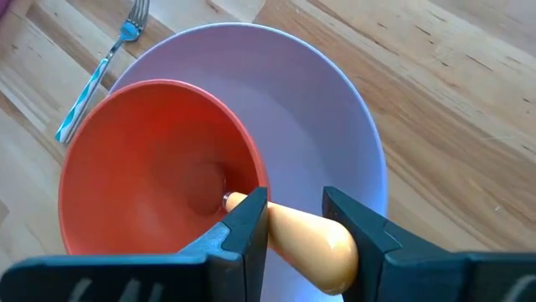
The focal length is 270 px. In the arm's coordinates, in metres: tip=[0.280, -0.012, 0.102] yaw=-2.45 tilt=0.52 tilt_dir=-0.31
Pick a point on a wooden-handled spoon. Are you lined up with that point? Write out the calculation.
Wooden-handled spoon: pixel (311, 239)
Spot straight below the gripper: (298, 198)
Offset right in the picture ≈ 0.009 m
Offset up in the picture ≈ -0.009 m
Picture right, in the arm's axes = (cos(yaw), sin(yaw)) = (cos(-2.45), sin(-2.45)) = (-0.770, -0.638)
Picture up, in the arm's axes = (-sin(yaw), cos(yaw)) = (0.638, -0.770)
Move = offset right × picture right + offset up × picture up = 0.009 × (-0.770, -0.638) + (-0.009) × (0.638, -0.770) = (-0.013, 0.001) m
Target = tip + move = (0.280, -0.012) + (-0.013, 0.001) = (0.267, -0.011) m
Distance to move = √((-0.013)² + 0.001²) = 0.013 m
Lined up (within 0.02 m)? 0.013 < 0.02, so yes
